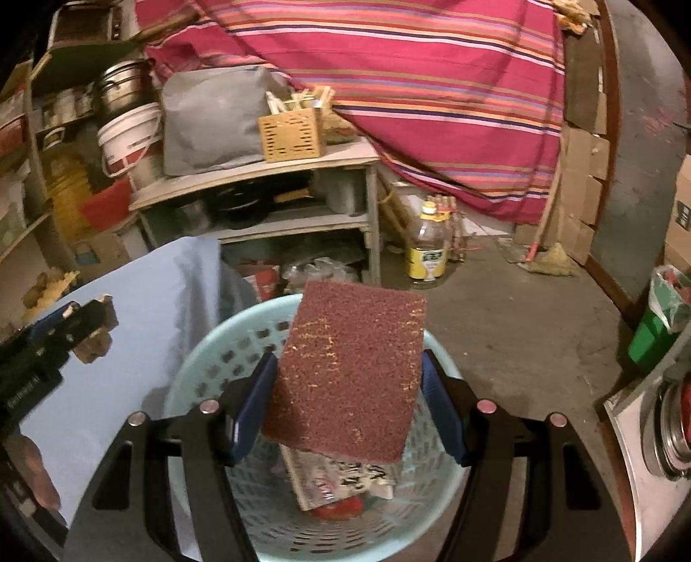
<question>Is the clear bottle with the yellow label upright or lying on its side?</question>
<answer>Upright</answer>
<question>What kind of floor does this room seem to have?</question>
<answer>Bare grey, concrete-looking floor</answer>
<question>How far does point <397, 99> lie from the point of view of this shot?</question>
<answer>76.8 cm</answer>
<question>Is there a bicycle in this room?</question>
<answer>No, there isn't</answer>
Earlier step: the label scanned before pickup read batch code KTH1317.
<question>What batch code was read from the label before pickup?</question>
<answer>KTH1317</answer>
